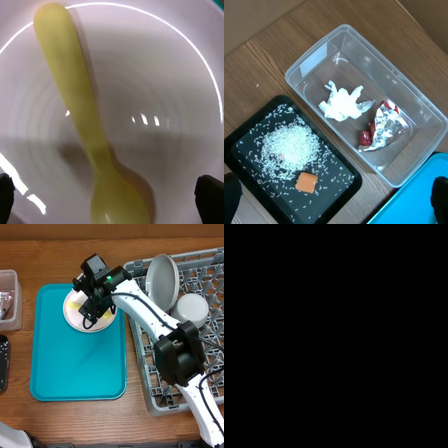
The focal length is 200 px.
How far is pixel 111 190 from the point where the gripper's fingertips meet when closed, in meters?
0.037

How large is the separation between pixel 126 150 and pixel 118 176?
18 mm

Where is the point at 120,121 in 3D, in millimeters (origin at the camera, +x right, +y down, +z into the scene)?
(6, 6, 128)

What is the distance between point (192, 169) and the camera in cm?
12.9

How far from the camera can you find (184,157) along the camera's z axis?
0.129m

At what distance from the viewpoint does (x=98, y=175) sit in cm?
12.9

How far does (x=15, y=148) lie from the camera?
4.96 inches

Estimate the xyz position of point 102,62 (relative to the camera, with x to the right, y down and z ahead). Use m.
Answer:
(-0.006, -0.031, 0.125)

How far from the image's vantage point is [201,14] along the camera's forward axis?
0.357 feet

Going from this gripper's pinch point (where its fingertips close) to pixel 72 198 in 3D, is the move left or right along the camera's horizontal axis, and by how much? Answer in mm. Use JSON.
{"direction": "left", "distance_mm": 22}

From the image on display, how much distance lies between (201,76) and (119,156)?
0.070 m

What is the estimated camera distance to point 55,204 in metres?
0.130

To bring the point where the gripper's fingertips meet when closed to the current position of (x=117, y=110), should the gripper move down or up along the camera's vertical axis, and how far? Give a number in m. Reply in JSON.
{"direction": "up", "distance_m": 0.035}

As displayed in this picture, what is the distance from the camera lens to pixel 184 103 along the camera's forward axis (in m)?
0.126

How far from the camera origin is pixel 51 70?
12.3 centimetres

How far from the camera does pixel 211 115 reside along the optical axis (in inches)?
4.91

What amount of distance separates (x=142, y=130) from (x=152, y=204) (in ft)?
0.160

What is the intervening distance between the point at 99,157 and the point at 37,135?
0.042 metres

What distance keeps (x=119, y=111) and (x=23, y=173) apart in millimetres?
74

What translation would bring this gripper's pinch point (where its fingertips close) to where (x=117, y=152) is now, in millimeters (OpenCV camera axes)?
(7, -9, 34)

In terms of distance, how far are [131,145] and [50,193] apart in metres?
0.061

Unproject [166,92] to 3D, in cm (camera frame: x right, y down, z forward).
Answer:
(3.4, -1.2, 12.6)
